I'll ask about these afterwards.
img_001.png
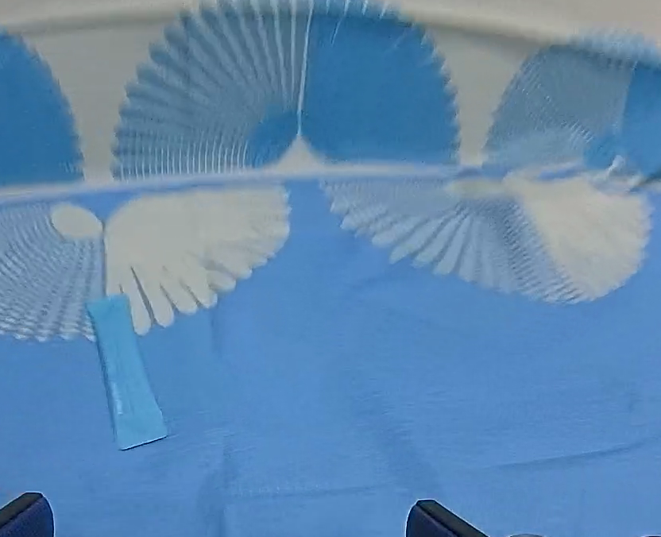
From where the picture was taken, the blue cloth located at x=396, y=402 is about 0.281 m away.
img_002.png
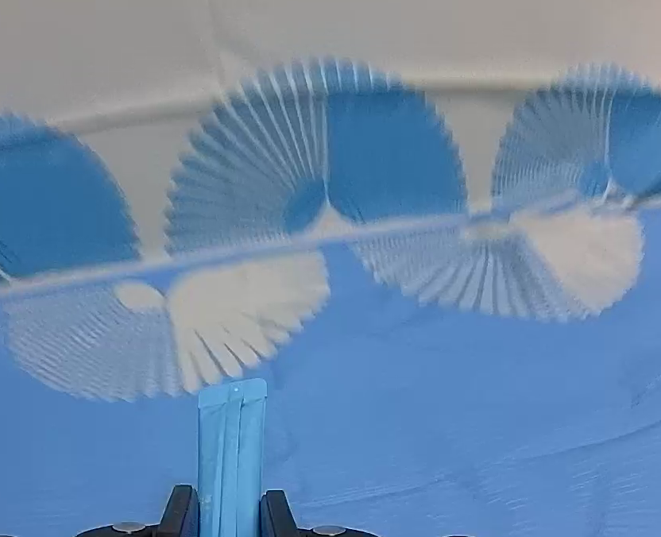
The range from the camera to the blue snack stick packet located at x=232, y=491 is 0.134 m.
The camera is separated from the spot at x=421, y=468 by 0.299 m.
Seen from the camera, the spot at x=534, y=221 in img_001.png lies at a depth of 0.418 m.
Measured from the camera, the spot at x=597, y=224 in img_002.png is 0.507 m away.
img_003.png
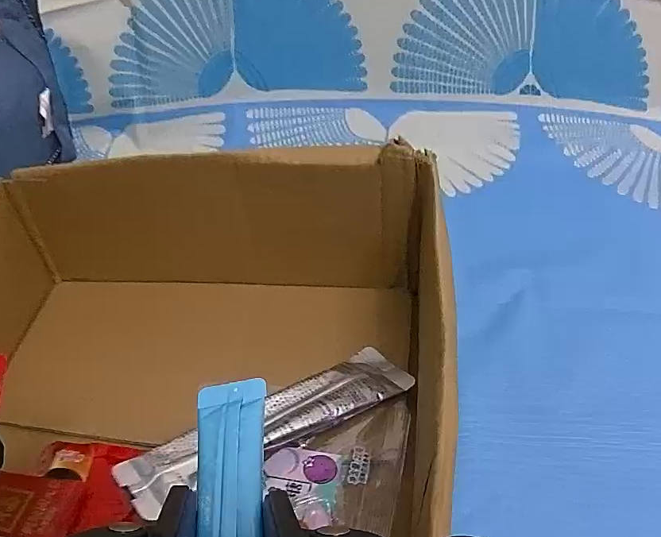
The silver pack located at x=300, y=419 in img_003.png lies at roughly 0.283 m from the camera.
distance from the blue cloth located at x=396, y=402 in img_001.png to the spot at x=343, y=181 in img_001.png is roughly 0.216 m
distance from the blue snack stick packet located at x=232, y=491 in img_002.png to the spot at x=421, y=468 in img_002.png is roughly 0.187 m
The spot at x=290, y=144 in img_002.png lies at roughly 0.494 m from the camera.
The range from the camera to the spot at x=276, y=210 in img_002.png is 0.507 m.
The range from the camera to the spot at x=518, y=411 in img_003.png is 0.335 m.
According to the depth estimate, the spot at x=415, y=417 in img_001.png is 0.274 m from the camera.
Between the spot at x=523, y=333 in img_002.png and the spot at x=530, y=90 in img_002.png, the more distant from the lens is the spot at x=530, y=90 in img_002.png.
